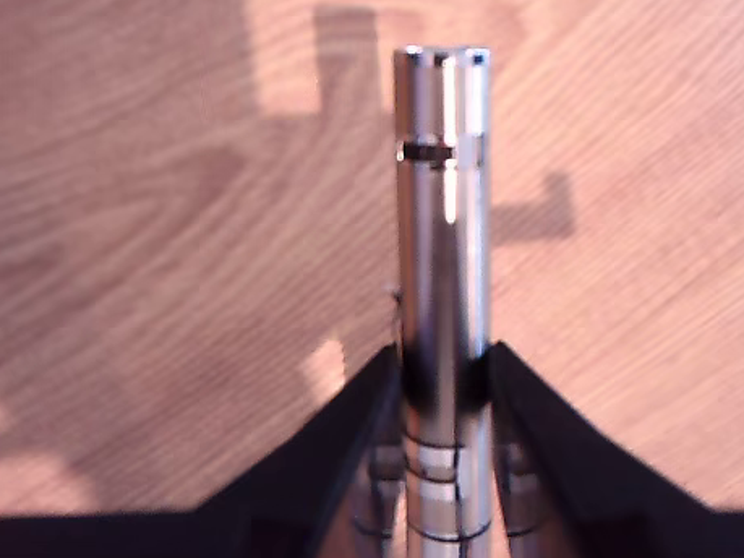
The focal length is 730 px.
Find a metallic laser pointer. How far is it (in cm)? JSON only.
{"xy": [441, 83], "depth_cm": 10.7}
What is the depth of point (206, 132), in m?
0.197
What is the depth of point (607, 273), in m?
0.221
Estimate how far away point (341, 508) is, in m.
0.084
